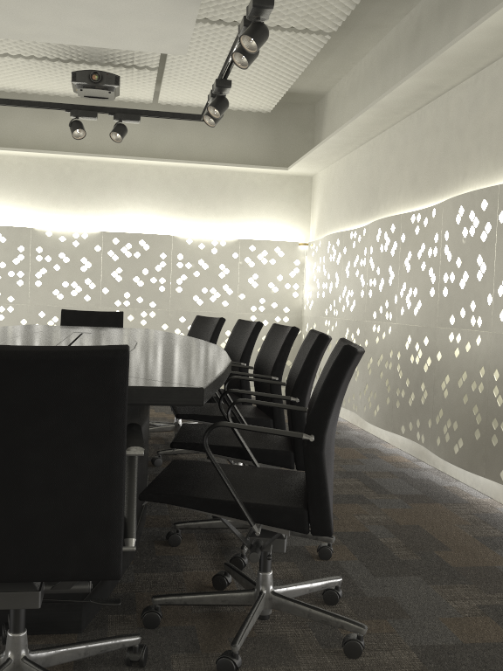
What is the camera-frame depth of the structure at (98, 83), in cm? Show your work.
Edge pixels: (71, 82), (119, 86)
Actual size across the line of sight ≈ 33.7 cm
Apparent size = √((119 − 71)² + (86 − 82)²) = 48 px
Focal length ≈ 770 px
Depth = focal length × actual size / apparent size = 770 × 33.7 / 48 = 540.6 cm
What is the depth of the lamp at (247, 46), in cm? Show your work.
Edge pixels: (257, 21), (241, 69)
Actual size across the line of sight ≈ 22.4 cm
Apparent size = √((257 − 241)² + (69 − 21)²) = 51 px
Depth = focal length × actual size / apparent size = 770 × 22.4 / 51 = 338.2 cm
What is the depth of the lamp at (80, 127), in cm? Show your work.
Edge pixels: (81, 110), (81, 139)
Actual size across the line of sight ≈ 19.4 cm
Apparent size = 139 − 110 = 29 px
Depth = focal length × actual size / apparent size = 770 × 19.4 / 29 = 515.1 cm
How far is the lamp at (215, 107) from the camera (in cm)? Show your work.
Edge pixels: (223, 94), (210, 127)
Actual size across the line of sight ≈ 20.9 cm
Apparent size = √((223 − 210)² + (127 − 94)²) = 35 px
Depth = focal length × actual size / apparent size = 770 × 20.9 / 35 = 459.8 cm
